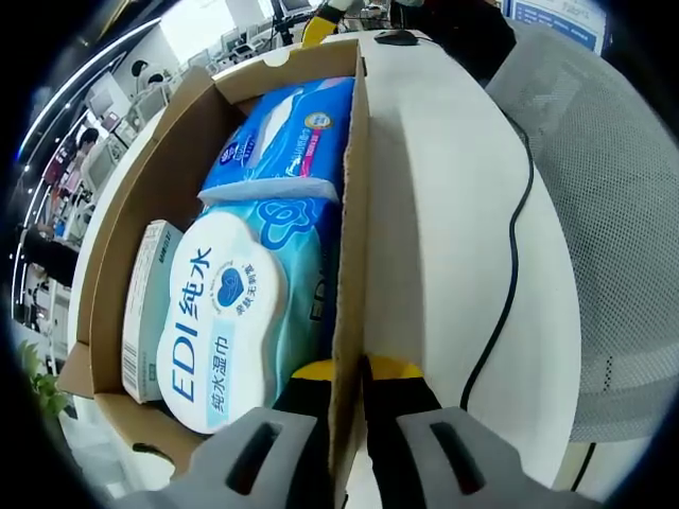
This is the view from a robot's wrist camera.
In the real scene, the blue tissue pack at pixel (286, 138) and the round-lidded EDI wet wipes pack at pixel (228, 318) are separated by 0.102 metres, point to point.
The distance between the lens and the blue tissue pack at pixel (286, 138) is 0.114 metres.
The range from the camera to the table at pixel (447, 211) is 0.145 metres.
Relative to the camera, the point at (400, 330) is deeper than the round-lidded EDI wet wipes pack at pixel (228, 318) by 0.046 metres.
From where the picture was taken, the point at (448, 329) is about 0.117 metres away.
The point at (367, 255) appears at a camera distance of 0.141 metres.
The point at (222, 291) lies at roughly 0.080 metres from the camera.
